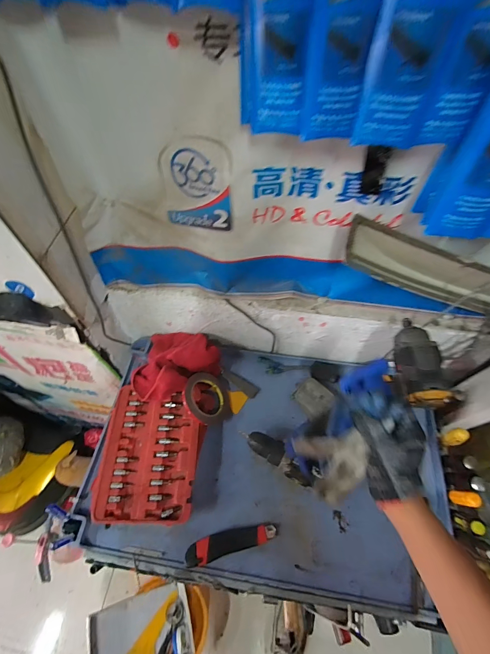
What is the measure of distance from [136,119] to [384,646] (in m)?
1.702

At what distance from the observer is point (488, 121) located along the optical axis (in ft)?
1.024

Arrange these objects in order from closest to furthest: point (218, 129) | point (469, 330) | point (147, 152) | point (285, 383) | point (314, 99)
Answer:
1. point (314, 99)
2. point (218, 129)
3. point (147, 152)
4. point (469, 330)
5. point (285, 383)

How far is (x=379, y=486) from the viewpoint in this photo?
1.288ft

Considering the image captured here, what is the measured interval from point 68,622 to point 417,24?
1792mm

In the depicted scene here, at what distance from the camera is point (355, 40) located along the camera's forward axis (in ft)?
0.946

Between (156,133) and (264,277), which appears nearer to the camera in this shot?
(156,133)

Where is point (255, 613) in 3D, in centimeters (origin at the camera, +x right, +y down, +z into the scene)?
(3.8, 104.1, 117.3)

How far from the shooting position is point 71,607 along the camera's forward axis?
3.892 feet

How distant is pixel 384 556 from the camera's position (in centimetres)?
57.1

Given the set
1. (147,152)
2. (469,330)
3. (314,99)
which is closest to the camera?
(314,99)

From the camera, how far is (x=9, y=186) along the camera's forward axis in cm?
40.3

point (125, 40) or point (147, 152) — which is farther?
point (147, 152)

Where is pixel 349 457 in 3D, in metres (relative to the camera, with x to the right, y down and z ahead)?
(0.135, 0.168, 0.415)

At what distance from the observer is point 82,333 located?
603 mm

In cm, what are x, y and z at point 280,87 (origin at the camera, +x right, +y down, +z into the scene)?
(3.7, -24.3, 32.8)

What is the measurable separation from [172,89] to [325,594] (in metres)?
0.785

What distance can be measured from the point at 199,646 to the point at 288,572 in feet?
2.970

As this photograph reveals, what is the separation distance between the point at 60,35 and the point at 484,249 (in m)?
0.611

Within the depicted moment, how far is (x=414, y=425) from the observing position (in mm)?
400

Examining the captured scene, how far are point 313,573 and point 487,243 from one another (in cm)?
60.5

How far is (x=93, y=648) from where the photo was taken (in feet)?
3.283
